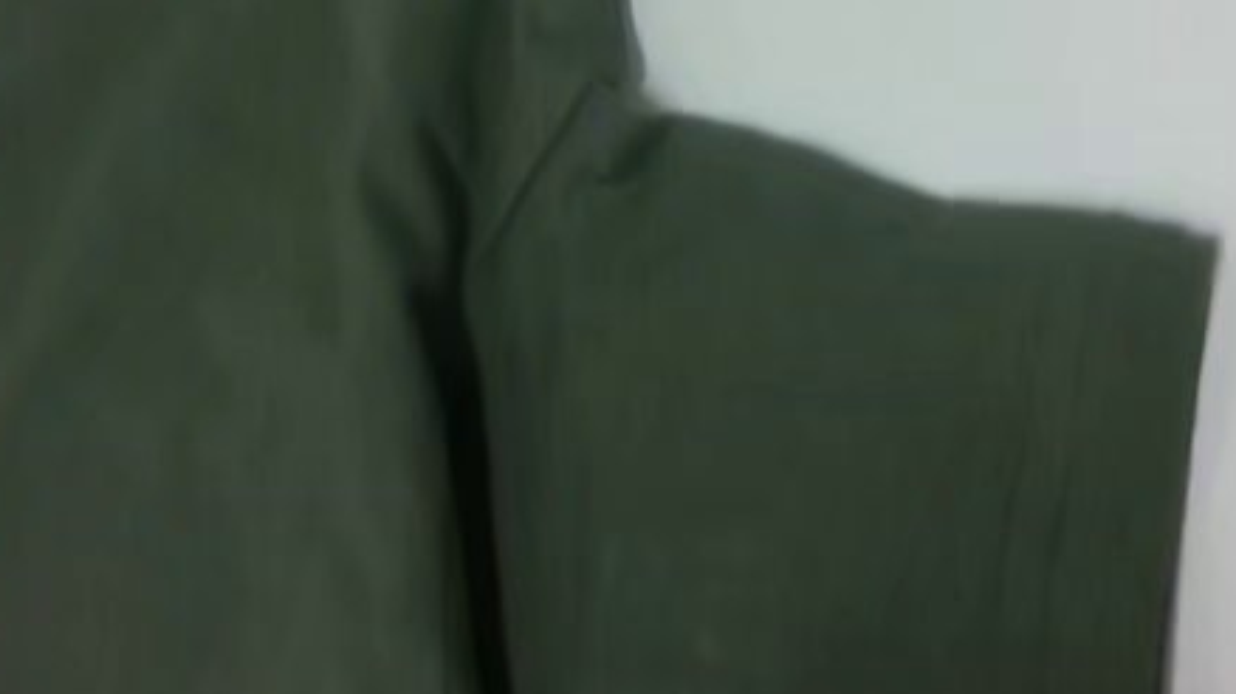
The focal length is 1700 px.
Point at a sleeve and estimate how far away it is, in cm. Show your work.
Position in the image: (839, 435)
Opposite edges: (493, 483), (1176, 543)
Apparent size = √((1176 − 493)² + (543 − 483)²) = 686 px
Actual size ≈ 9.5 cm
Depth = focal length × actual size ÷ apparent size = 1700 × 9.5 ÷ 686 = 23.5 cm
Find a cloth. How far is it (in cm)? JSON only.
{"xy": [289, 444], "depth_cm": 26.6}
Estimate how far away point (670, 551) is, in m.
0.238
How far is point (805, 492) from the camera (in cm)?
23.1
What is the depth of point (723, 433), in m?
0.238
